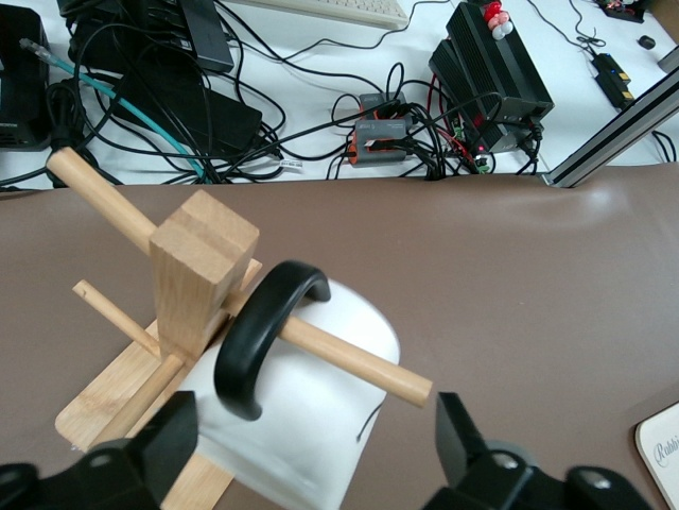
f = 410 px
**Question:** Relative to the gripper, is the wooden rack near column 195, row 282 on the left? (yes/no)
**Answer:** yes

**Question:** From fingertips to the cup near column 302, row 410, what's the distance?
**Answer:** 0.8 cm away.

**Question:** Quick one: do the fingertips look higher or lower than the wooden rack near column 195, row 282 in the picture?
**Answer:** The fingertips are lower in the picture.

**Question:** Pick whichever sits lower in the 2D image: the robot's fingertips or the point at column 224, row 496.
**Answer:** In the 2D image, the point at column 224, row 496 appears lower than the robot's fingertips.

